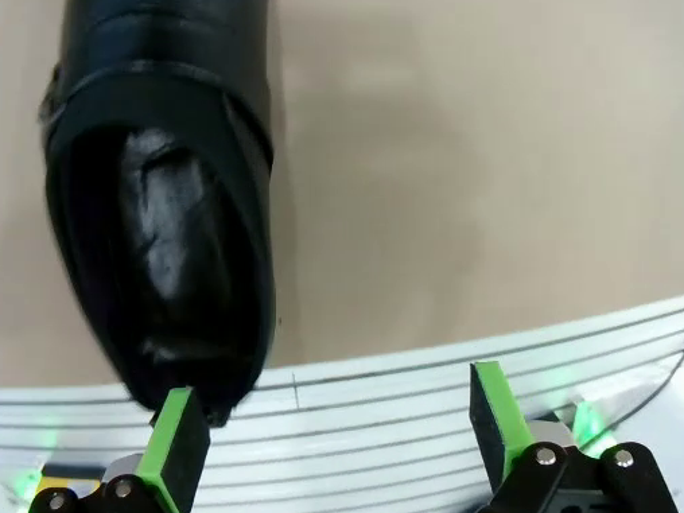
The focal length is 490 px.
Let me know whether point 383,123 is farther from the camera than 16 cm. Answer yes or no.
yes
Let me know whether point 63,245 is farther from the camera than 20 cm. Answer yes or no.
no
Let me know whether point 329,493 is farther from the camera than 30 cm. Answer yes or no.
yes
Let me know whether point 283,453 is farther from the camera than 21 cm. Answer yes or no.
yes
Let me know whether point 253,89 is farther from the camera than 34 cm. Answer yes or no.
no
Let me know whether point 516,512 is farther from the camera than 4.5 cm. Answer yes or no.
yes
